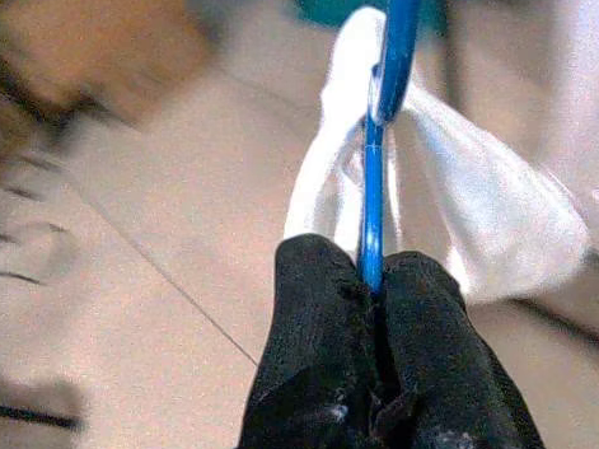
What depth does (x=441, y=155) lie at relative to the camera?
0.441 ft

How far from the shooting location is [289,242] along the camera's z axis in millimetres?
99

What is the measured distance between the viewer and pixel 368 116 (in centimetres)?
11.2

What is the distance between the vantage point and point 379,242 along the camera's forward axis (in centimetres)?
9.2

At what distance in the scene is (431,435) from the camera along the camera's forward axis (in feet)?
0.19

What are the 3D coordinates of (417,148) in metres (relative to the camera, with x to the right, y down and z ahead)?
(0.032, -0.021, 0.134)

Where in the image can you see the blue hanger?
(389, 71)

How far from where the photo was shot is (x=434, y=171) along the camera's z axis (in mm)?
136

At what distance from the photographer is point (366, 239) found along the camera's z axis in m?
0.09

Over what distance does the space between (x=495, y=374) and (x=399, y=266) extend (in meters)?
0.02

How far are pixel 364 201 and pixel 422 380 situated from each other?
0.149ft

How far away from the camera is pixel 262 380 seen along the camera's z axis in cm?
6.7

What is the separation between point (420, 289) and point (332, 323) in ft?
0.05

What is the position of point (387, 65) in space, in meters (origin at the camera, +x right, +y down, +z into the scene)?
(0.017, -0.030, 0.095)
